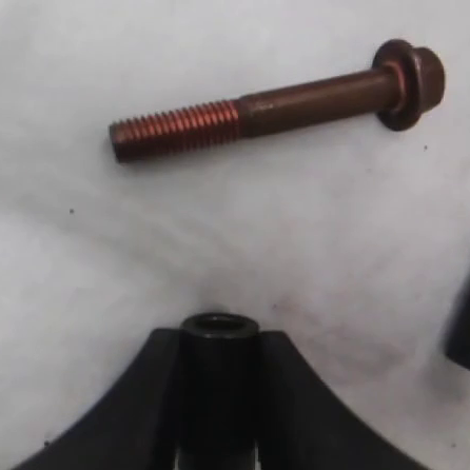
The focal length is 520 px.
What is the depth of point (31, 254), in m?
0.112
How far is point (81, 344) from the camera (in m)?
0.118
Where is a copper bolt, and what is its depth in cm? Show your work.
Position in the image: (404, 86)
Opposite edges: (165, 154), (443, 71)
Apparent size = √((443 − 165)² + (154 − 71)²) = 290 px
Actual size ≈ 6.5 cm
Depth = focal length × actual size ÷ apparent size = 520 × 6.5 ÷ 290 = 11.7 cm
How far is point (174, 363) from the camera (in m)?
0.099
